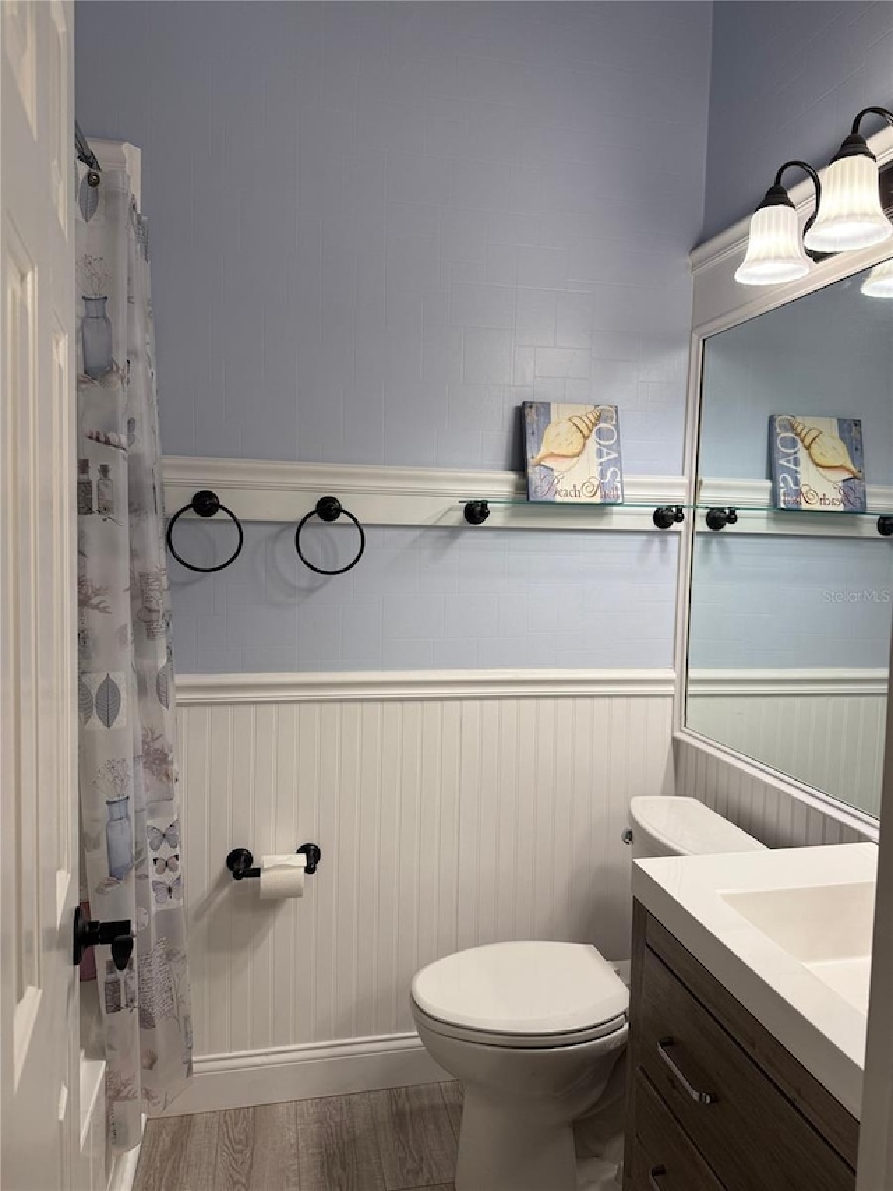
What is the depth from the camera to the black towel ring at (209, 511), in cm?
209.4
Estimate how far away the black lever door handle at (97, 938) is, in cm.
101.0
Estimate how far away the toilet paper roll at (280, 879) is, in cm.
210.4
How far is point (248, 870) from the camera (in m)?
2.172
